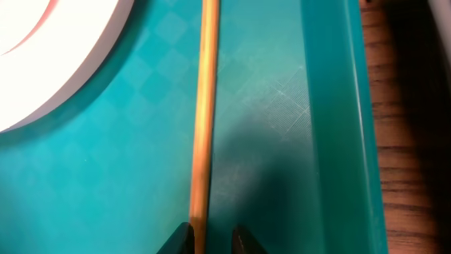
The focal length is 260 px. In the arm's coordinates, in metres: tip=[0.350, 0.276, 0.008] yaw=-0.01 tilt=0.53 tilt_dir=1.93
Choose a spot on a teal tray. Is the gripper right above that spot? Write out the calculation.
Teal tray: pixel (74, 180)
Spot straight below the gripper: (217, 229)
Error right in the image ≈ -0.071 m
Error up in the image ≈ 0.017 m
Image right, in the arm's axes = (cos(yaw), sin(yaw)) = (cos(-0.01), sin(-0.01)) = (1.000, -0.010)
Image up, in the arm's axes = (-sin(yaw), cos(yaw)) = (0.010, 1.000)
Move = error right × image right + error up × image up = -0.071 × (1.000, -0.010) + 0.017 × (0.010, 1.000) = (-0.071, 0.018) m
New position = tip + move = (0.350, 0.276) + (-0.071, 0.018) = (0.279, 0.294) m
Distance to move = √((-0.071)² + 0.018²) = 0.073 m
Lined up (within 0.02 m)? 0.073 ≥ 0.02, so no
